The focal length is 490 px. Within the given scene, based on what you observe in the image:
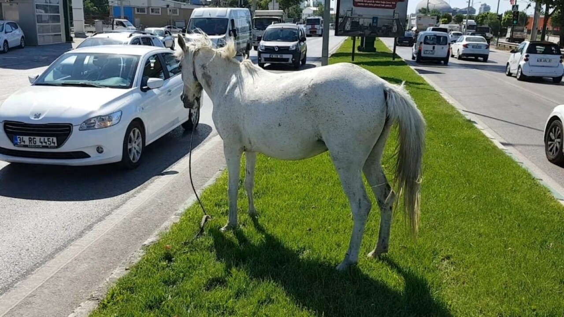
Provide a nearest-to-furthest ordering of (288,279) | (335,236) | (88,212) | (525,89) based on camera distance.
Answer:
1. (288,279)
2. (335,236)
3. (88,212)
4. (525,89)

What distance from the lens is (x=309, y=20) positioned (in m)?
72.1

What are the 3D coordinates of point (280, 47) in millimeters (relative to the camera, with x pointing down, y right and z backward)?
(-5411, -75, -23969)

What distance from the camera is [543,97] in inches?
698

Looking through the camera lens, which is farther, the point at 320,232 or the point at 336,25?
the point at 336,25

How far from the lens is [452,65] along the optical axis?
102 ft

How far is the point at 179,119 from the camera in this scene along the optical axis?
9.74 metres

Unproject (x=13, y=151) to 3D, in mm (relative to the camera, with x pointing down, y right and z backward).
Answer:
(-106, -3796, -6953)

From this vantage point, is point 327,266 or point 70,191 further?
point 70,191

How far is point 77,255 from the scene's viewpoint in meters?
4.82

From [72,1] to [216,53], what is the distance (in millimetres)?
50935

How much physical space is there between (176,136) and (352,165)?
6967 mm

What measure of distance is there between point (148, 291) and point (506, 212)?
13.3 feet

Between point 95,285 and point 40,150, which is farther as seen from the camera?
point 40,150

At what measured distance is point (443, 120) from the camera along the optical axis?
1131 centimetres

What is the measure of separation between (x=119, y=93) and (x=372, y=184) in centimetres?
483

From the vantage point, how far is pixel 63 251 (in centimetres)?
493

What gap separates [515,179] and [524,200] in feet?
3.35

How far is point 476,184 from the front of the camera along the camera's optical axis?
668cm

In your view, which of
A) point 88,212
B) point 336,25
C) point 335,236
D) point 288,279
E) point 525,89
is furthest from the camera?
point 336,25

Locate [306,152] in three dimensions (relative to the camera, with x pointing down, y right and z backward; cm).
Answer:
(-5, 22, -445)

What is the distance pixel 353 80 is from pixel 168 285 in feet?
7.45

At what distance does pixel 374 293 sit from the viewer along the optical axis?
393 centimetres
